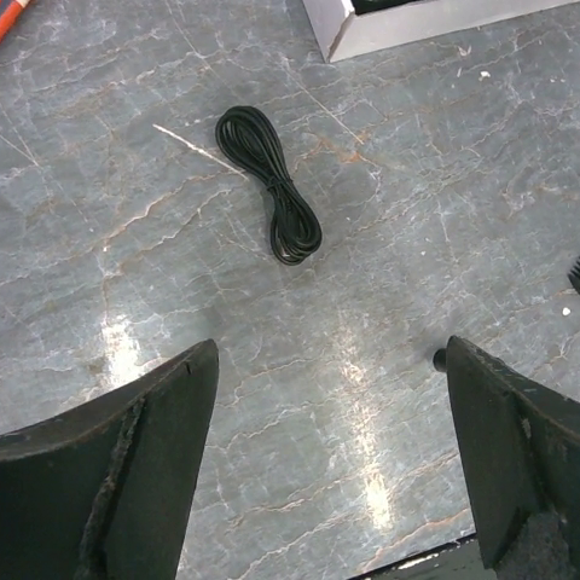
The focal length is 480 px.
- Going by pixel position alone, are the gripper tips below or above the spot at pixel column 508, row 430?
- above
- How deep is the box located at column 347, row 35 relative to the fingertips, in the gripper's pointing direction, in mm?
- approximately 245 mm
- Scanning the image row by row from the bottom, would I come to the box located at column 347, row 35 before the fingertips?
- no
